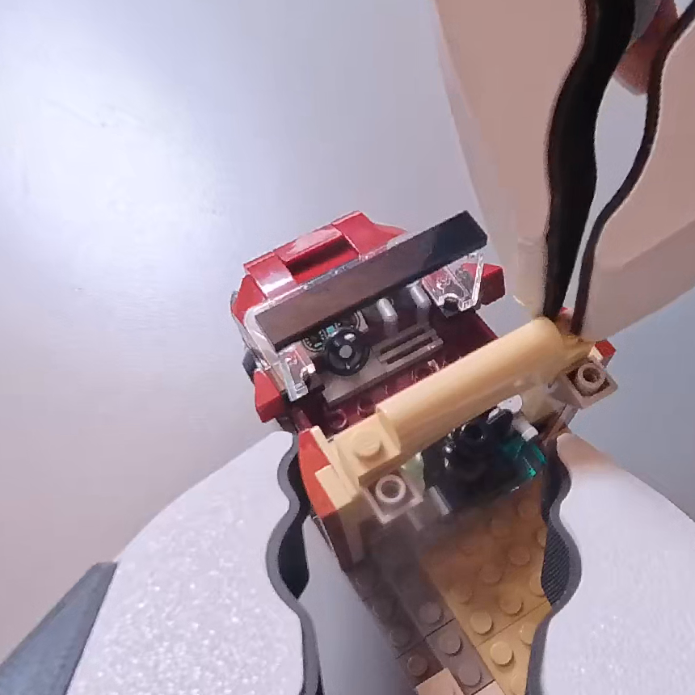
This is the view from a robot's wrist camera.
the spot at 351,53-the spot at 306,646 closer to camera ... spot at 306,646
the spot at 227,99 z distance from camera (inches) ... 9.7
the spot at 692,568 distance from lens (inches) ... 3.2
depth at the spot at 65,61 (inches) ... 10.2
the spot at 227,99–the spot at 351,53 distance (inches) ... 1.8
